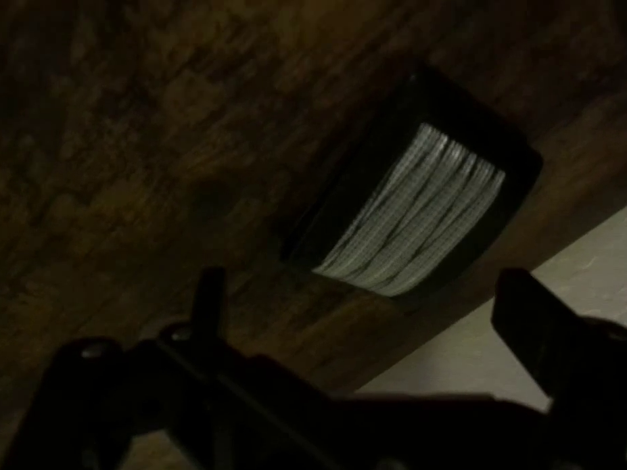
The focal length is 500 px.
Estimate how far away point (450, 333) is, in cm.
38.3
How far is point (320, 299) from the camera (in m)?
0.313
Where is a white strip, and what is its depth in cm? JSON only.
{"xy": [421, 212], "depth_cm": 24.3}
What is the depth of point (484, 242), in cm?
25.9
